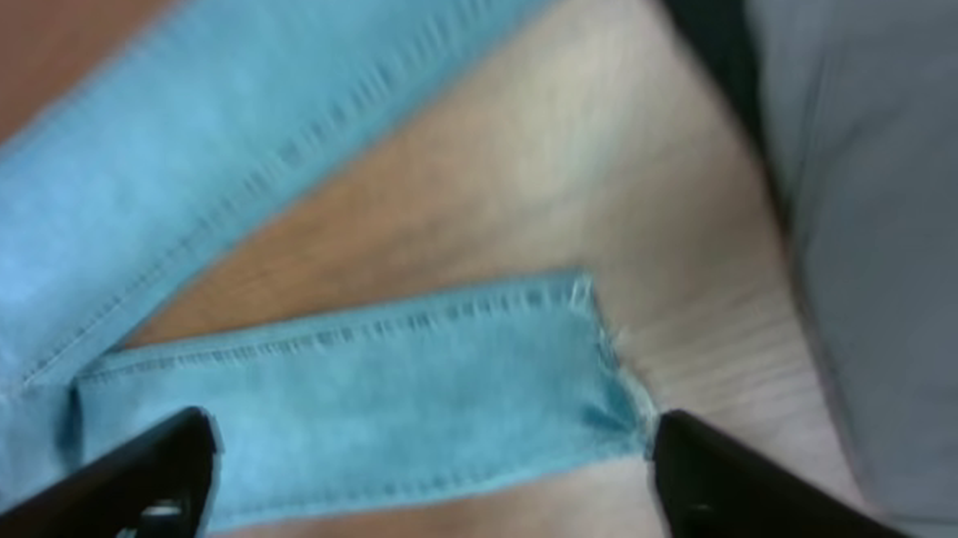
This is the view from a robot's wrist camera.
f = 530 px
Q1. how far do I still have to push forward to be even with the denim near (x=439, y=397)
Use centimetres.
A1. approx. 23.3 centimeters

